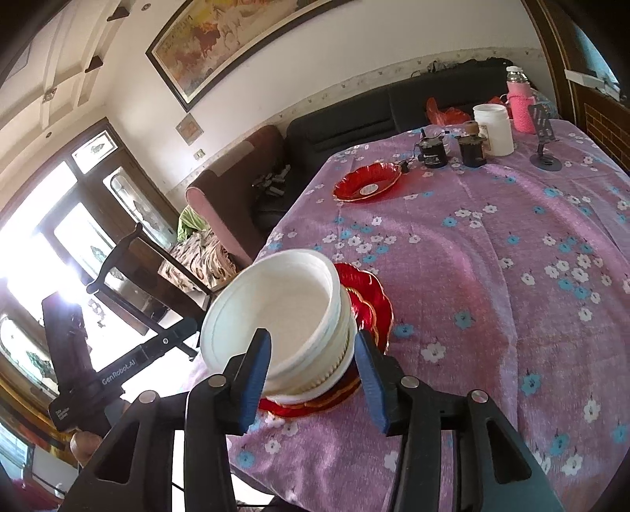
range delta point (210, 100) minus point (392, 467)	60.8 in
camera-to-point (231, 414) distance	2.7 in
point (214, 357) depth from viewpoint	8.6 in
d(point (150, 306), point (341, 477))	119.8 in
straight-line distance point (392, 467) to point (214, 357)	8.0 in
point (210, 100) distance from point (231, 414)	98.2 in
